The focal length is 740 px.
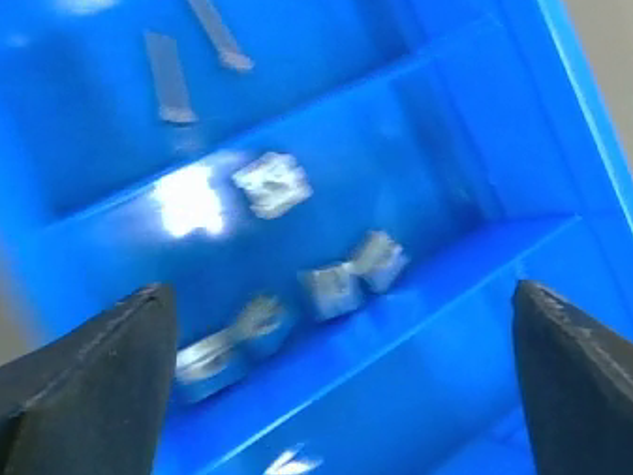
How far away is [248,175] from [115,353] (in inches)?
6.97

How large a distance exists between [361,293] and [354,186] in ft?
0.147

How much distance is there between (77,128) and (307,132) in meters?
0.090

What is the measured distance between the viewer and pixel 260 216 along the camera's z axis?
0.949 ft

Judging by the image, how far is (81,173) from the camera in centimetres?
26.3

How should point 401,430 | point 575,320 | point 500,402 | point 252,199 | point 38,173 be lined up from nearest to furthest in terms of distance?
point 575,320
point 38,173
point 252,199
point 401,430
point 500,402

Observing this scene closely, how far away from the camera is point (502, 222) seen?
12.67 inches

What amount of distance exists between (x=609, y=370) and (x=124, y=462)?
75mm

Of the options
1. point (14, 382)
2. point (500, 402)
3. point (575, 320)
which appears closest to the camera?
point (14, 382)

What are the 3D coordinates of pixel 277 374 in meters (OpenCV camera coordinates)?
(-0.014, 0.049, 0.269)

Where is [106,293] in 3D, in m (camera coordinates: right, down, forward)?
(-0.075, 0.020, 0.264)

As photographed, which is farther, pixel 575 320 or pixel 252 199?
pixel 252 199

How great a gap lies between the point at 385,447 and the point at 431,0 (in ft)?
0.613

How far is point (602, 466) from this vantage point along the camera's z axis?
97 mm

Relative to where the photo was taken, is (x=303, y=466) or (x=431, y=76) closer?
(x=303, y=466)

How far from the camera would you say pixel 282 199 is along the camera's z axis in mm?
292

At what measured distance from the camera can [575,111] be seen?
26.2cm

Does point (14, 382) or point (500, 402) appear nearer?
point (14, 382)

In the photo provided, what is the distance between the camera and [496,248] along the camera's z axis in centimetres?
29.5

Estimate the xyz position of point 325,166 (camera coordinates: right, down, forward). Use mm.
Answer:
(4, -30, 303)

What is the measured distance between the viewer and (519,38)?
0.267m

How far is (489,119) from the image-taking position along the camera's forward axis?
0.991ft

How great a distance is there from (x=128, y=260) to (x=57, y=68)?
0.239ft
